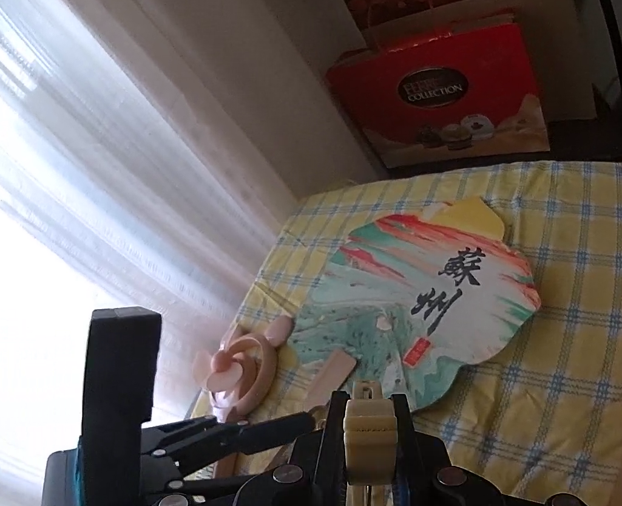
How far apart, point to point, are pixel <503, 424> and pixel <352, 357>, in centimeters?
11.8

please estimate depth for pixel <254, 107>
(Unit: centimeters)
43.5

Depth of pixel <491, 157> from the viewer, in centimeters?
58.3

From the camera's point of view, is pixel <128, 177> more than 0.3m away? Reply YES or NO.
YES

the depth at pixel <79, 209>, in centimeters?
40.1

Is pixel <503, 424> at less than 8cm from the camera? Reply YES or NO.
NO

